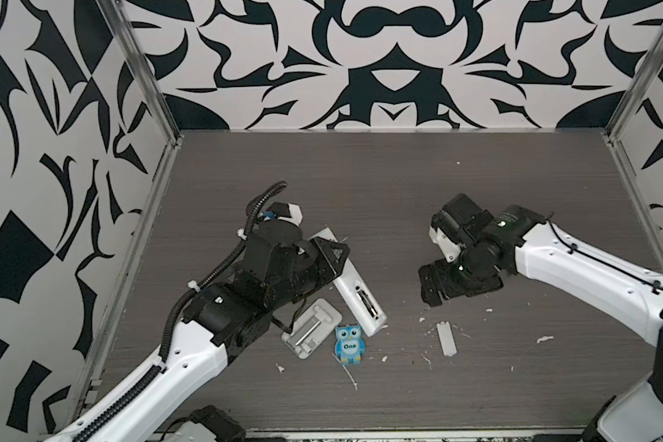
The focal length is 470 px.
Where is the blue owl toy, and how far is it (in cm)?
(350, 345), 85.7 cm
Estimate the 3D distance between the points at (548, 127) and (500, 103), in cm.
17.2
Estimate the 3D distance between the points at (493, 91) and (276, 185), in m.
0.767
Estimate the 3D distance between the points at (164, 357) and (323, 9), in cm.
77.2
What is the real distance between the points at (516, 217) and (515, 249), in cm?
5.4
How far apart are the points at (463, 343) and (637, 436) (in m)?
0.331
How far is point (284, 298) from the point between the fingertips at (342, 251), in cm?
17.7
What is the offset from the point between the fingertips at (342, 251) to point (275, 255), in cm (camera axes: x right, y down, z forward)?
-6.9, -2.6, -20.3
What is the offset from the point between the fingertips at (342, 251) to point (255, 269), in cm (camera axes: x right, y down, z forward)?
-9.3, -1.0, -21.0
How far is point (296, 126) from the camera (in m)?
1.272
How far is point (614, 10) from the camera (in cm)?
101.6
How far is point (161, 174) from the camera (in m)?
1.215
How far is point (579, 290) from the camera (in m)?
0.537
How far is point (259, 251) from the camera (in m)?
0.563
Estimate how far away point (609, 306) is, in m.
0.512
